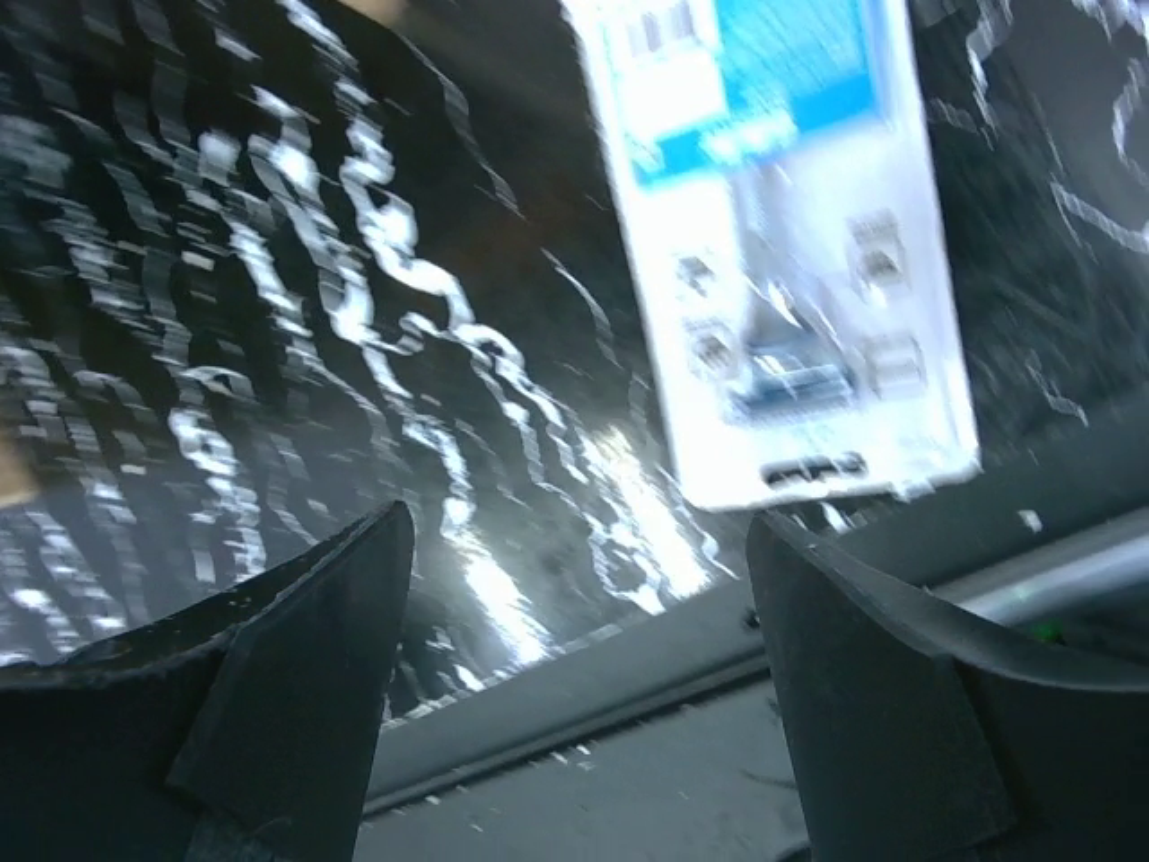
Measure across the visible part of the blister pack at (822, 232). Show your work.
Actual size ≈ 10.6 cm
Edge pixels: (631, 264), (939, 213)
Apparent size = √((939 − 631)² + (264 − 213)²) = 312 px
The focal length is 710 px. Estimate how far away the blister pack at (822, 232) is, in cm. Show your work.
Distance = focal length × actual size / apparent size = 710 × 10.6 / 312 = 24.1 cm
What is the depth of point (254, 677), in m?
0.081
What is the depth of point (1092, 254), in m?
0.215
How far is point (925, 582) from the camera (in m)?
0.266
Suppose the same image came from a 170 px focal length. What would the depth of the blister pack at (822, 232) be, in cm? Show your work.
Distance = focal length × actual size / apparent size = 170 × 10.6 / 312 = 5.8 cm
